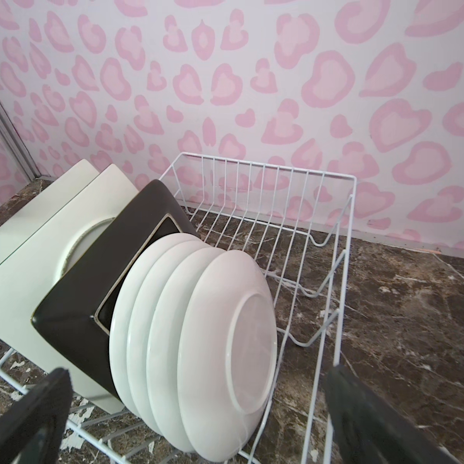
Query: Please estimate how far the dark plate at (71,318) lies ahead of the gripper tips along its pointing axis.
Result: Approx. 0.106 m.
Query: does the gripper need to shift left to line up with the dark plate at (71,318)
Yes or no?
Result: Yes
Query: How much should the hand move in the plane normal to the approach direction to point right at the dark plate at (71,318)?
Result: Left: 0.105 m, then down: 0.073 m.
